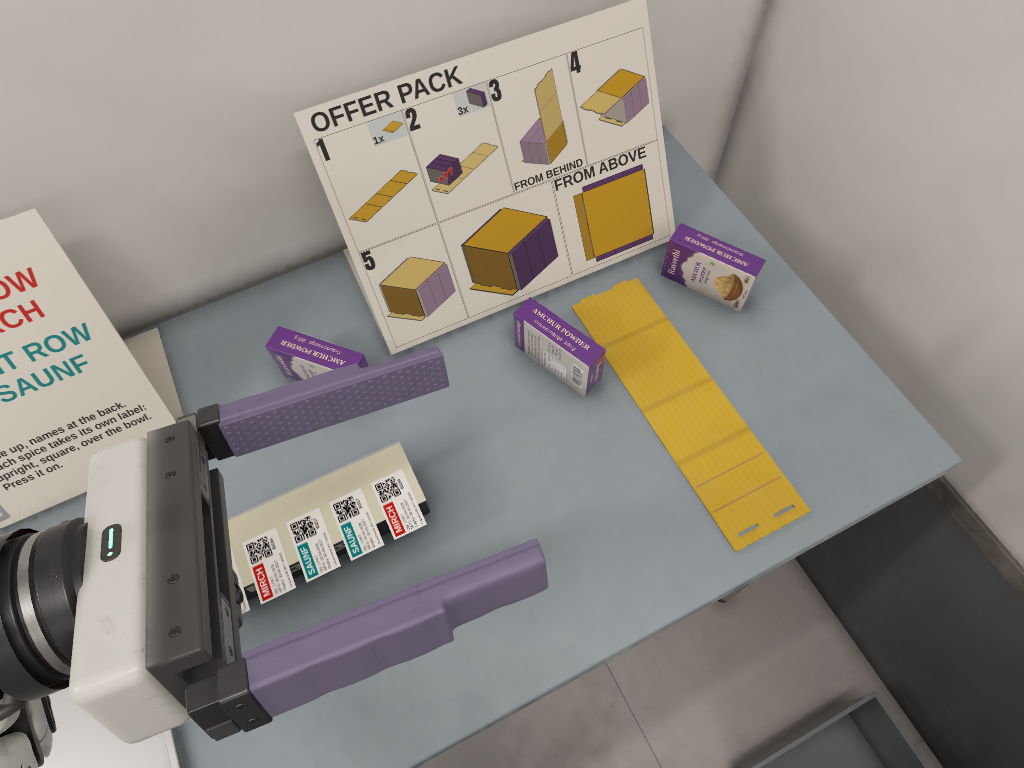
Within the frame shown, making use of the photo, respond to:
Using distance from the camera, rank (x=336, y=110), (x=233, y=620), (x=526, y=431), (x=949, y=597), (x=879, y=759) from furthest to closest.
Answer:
(x=879, y=759) → (x=949, y=597) → (x=526, y=431) → (x=336, y=110) → (x=233, y=620)

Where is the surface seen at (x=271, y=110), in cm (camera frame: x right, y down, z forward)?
(-26.5, -30.1, 76.1)

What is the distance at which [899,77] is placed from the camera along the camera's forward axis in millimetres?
834

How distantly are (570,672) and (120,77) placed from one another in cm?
72.7

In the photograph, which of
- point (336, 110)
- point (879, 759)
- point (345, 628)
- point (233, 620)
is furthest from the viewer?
point (879, 759)

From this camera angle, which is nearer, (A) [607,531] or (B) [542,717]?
(A) [607,531]

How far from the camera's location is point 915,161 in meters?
0.862

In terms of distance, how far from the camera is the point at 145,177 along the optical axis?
0.756m

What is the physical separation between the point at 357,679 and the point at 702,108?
3.464 ft

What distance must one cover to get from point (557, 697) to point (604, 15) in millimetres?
1281

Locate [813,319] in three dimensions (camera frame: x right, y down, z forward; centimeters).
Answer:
(38.7, -8.3, 88.7)

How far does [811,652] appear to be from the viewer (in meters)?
1.494

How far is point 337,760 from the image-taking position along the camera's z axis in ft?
2.177

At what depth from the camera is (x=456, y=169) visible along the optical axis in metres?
0.802

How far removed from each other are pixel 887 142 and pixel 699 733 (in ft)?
3.828

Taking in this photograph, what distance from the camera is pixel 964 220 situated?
0.834m

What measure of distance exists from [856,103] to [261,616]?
0.960m

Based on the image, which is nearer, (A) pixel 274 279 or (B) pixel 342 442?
(B) pixel 342 442

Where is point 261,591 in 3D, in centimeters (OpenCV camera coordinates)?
(-24.2, 20.1, 66.9)

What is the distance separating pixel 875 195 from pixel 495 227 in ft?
1.730

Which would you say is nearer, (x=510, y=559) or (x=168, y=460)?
(x=510, y=559)

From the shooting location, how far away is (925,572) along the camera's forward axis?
117.6 centimetres

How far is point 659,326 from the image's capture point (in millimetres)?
887
